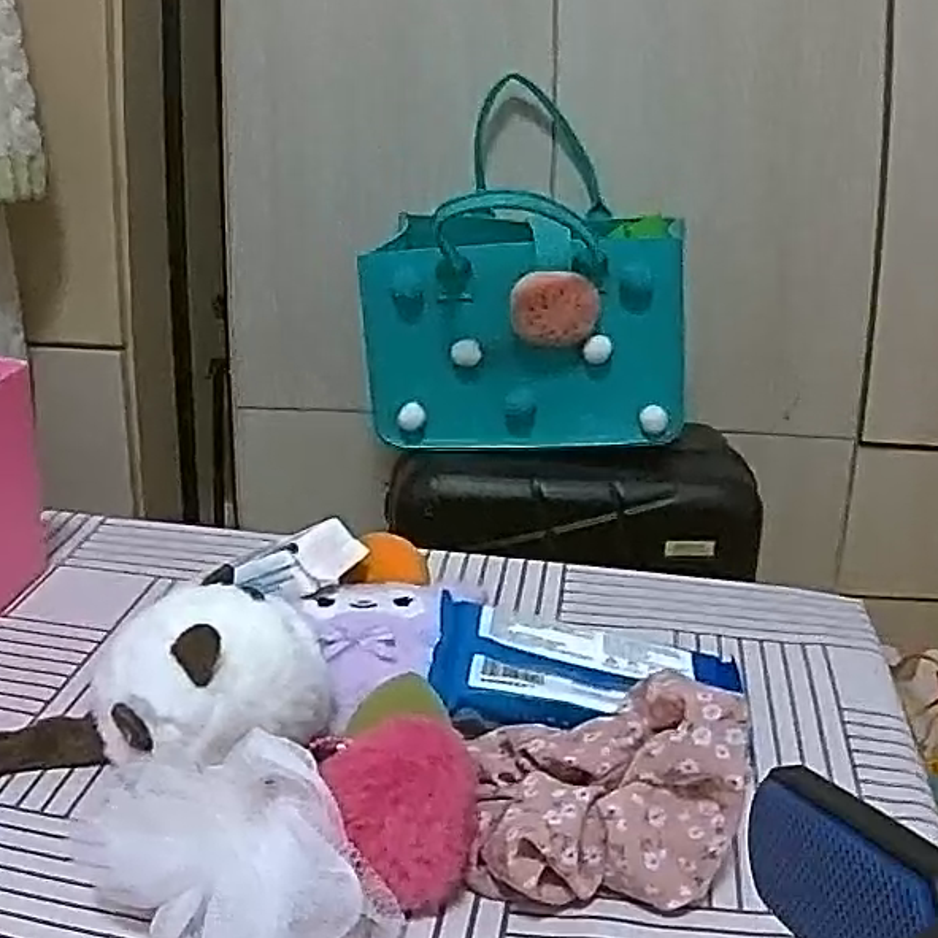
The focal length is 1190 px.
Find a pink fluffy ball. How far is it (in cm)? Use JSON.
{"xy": [408, 807], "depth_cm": 34.9}
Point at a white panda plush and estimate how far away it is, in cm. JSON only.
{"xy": [210, 672], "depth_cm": 38.2}
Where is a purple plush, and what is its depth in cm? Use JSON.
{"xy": [376, 640], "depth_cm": 46.0}
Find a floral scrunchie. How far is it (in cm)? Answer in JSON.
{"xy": [615, 791], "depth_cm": 36.3}
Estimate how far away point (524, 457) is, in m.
1.115
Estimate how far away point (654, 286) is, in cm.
104.0
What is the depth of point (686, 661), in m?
0.478
